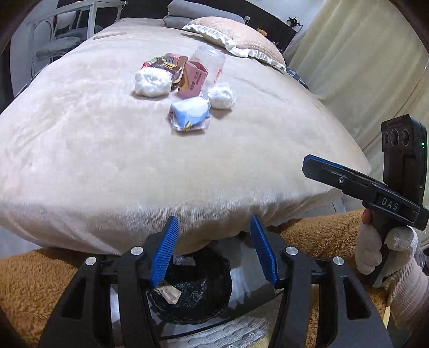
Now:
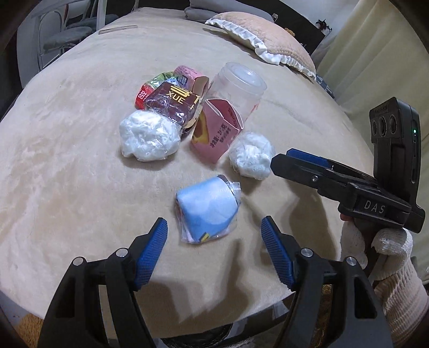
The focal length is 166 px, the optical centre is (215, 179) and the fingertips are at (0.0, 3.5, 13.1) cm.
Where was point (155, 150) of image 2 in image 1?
[157, 87]
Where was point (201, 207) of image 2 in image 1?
[186, 107]
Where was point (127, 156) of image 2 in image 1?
[138, 93]
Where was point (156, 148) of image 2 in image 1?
[158, 85]
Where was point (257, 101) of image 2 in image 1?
[220, 66]
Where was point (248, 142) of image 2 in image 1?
[215, 85]
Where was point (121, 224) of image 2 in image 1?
[133, 124]
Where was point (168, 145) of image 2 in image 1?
[165, 83]
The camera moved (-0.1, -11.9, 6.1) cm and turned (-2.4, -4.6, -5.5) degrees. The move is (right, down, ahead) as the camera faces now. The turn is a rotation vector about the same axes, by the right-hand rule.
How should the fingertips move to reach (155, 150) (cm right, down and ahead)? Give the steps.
In image 1: (157, 87)
Lens distortion: too large to triangulate
Depth ≈ 13.3 cm
Right of the camera ≈ -5.1 cm
Down from the camera ≈ -2.4 cm
From the fingertips = (right, down, depth) - fingertips = (-5.1, -2.4, 13.3) - (0.0, 3.5, 13.1) = (-5.1, -5.9, 0.2) cm
Would closing now pinch that exact spot? no
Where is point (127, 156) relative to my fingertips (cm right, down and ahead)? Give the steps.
In image 1: (138, 93)
Lens distortion: too large to triangulate
Depth ≈ 13.4 cm
Right of the camera ≈ -8.0 cm
Down from the camera ≈ -2.0 cm
From the fingertips = (right, down, depth) - fingertips = (-8.0, -2.0, 13.4) - (0.0, 3.5, 13.1) = (-8.0, -5.5, 0.3) cm
Would closing now pinch that exact spot? no
